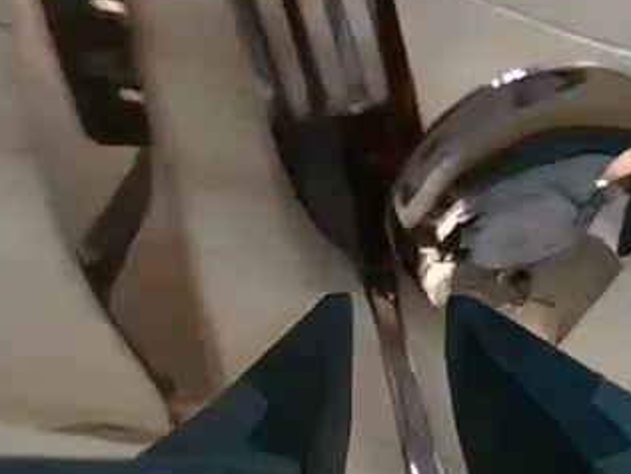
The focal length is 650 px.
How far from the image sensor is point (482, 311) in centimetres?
9.7

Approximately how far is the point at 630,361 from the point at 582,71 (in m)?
0.06

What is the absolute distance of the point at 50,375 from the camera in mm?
138

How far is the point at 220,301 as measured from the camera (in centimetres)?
12.4

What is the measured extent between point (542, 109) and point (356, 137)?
0.03 m

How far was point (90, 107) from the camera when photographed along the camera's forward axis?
10.4 cm

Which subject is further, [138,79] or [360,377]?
[360,377]

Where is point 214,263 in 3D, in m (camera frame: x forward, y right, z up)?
(0.120, -0.018, -0.005)

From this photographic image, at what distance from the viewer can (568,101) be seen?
0.10 metres

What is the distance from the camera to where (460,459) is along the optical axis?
146 mm

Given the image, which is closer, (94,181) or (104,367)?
(94,181)

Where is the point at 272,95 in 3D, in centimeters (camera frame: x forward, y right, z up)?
(10.1, -0.7, 2.2)

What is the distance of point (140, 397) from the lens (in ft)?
0.46

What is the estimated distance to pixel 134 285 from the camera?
0.404 feet

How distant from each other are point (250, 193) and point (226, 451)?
2.30 inches

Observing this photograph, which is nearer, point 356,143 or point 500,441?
point 500,441

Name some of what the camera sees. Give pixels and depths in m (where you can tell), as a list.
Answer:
- knife (82, 87): 0.102 m
- thin cutlery handle (392, 345): 0.127 m
- spoon (542, 207)
- fork (336, 165): 0.107 m

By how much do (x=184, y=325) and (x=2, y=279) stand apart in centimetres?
3.5
